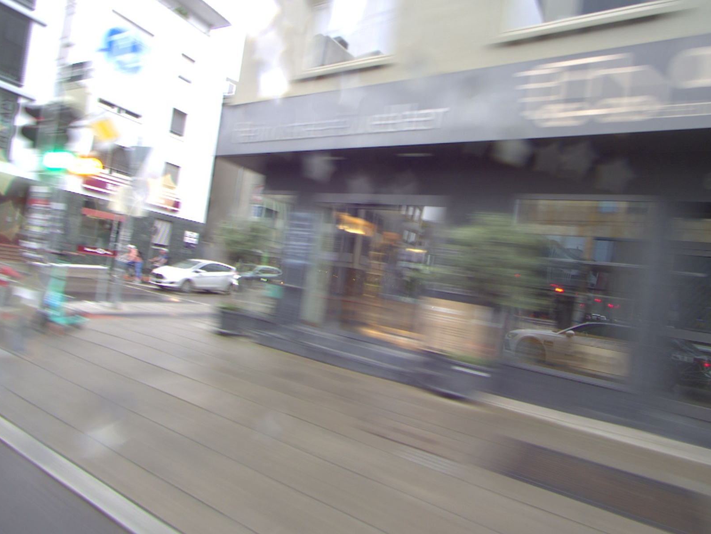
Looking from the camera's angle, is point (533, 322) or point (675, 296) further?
point (533, 322)

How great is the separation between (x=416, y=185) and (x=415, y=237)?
8228 mm

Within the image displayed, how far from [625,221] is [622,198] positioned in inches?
127

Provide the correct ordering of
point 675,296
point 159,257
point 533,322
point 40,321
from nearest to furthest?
1. point 675,296
2. point 40,321
3. point 533,322
4. point 159,257

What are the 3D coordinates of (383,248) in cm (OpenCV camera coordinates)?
(81, -50, 1271)

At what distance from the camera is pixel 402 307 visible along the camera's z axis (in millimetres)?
8911

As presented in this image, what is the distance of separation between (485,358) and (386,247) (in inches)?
282

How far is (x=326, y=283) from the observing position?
10488mm

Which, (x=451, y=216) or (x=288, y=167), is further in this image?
(x=288, y=167)

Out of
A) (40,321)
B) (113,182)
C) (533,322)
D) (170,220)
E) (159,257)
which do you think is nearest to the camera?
(40,321)

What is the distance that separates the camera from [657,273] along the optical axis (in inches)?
209

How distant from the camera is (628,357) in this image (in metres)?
5.37

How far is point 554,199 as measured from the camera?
19.7 feet

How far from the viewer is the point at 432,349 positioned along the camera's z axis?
6773 mm

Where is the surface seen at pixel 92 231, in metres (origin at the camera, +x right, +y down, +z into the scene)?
(-14.03, -1.82, 23.60)

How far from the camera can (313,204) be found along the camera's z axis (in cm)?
854

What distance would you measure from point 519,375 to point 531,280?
1378 mm

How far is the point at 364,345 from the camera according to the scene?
7362mm

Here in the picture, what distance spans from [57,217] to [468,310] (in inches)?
264

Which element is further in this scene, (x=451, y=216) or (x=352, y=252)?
(x=352, y=252)

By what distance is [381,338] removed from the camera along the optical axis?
345 inches

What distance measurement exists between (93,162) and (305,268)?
67.0 feet

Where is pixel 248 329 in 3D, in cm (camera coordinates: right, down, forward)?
(-225, 125, 920)
